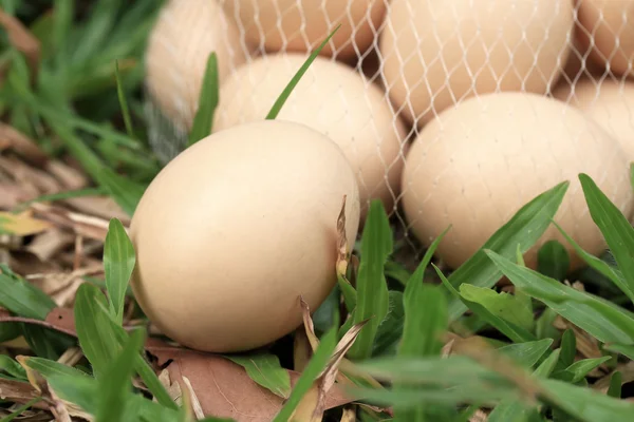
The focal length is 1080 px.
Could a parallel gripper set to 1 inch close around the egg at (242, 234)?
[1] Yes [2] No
2

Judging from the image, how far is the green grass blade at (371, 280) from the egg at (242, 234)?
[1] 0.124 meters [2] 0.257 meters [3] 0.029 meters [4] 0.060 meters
3

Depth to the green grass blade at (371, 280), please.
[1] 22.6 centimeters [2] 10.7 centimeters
1

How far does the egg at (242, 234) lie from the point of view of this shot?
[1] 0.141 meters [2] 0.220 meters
2

